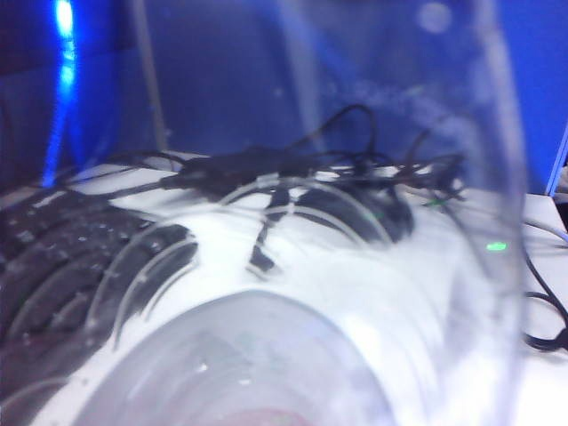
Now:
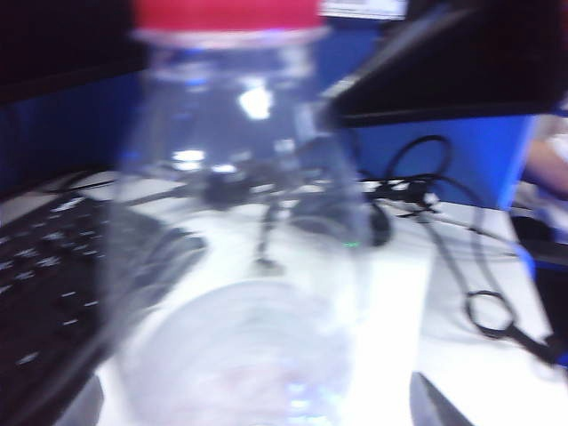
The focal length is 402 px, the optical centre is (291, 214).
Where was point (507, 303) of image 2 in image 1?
[557, 306]
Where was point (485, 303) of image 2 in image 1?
[532, 307]
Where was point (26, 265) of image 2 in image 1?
out of view
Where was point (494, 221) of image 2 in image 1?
[537, 208]
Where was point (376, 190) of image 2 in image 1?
[396, 176]
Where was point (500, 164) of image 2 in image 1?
[544, 142]
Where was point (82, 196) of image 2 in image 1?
[64, 191]
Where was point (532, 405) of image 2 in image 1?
out of view
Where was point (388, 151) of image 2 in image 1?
[412, 132]
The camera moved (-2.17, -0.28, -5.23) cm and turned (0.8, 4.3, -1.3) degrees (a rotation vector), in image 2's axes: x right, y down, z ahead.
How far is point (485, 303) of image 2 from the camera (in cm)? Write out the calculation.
Same point in image 1: (532, 307)
Lens distortion: small
With the camera's turn undone = (532, 307) rotated by (-0.8, -4.3, 1.3) degrees = (491, 314)
Disparity in y = 314 - 303 = 11 px
Pixels from centre = 314 - 214 = 100 px
Depth = (focal length · move down - pixels from centre · move ahead) / disparity = (402 · (-0.28) - 100 · (-5.23)) / 11 = (-112.56 - (-523)) / 11 = 410.44 / 11 = 37.3 cm
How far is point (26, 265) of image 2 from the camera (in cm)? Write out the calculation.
Same point in image 1: out of view, so can't triangulate
Depth ≈ 29.2 cm
